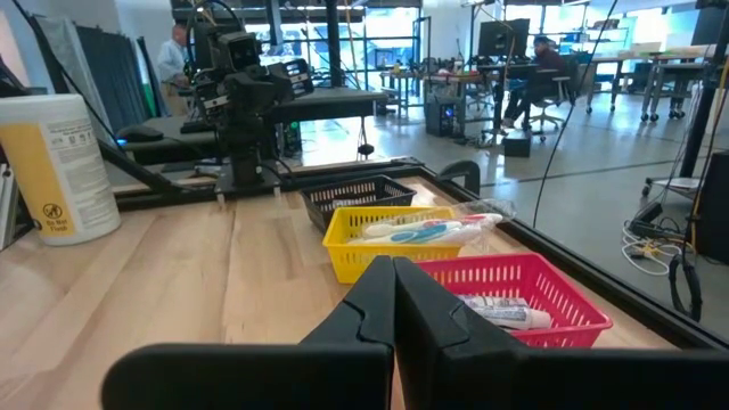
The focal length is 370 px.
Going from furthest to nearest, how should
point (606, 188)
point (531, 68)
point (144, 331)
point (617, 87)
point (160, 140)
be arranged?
1. point (617, 87)
2. point (531, 68)
3. point (606, 188)
4. point (160, 140)
5. point (144, 331)

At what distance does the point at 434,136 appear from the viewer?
4834 millimetres

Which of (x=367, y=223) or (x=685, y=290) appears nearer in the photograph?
(x=367, y=223)

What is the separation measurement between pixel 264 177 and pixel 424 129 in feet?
15.338

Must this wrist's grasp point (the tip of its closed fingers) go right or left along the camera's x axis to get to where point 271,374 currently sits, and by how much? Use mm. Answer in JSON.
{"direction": "left", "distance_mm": 19}

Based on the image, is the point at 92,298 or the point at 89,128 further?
the point at 89,128

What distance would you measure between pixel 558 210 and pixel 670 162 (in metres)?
1.901

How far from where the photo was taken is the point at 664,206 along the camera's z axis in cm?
254.3

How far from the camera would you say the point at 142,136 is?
97.0 cm

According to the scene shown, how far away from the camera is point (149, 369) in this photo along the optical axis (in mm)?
33

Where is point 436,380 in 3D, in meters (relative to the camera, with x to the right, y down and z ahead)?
(0.013, 0.029, 0.062)

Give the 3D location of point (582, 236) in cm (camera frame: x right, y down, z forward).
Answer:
(138.8, 17.8, 230.6)

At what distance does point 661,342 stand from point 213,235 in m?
0.555

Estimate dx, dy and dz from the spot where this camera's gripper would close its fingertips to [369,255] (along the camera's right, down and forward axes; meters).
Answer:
(-0.002, 0.033, 0.290)

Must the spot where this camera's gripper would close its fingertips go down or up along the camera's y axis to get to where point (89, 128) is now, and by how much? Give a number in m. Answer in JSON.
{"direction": "up", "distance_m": 0.138}

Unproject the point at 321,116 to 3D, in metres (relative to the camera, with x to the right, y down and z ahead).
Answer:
(-0.120, -0.276, 1.119)

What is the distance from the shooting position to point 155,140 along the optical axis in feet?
3.197

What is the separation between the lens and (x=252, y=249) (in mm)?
518

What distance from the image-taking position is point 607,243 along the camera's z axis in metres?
2.211

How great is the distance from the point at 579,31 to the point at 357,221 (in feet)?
17.896

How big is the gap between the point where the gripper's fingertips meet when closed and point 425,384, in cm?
4.3

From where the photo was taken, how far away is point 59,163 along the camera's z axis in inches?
20.20

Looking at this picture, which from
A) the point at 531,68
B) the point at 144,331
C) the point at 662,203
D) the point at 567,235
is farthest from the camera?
the point at 531,68

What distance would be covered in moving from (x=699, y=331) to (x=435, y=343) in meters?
0.385

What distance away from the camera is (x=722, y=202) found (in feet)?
5.759

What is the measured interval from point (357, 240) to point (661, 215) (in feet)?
9.231

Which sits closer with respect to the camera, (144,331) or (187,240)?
(144,331)
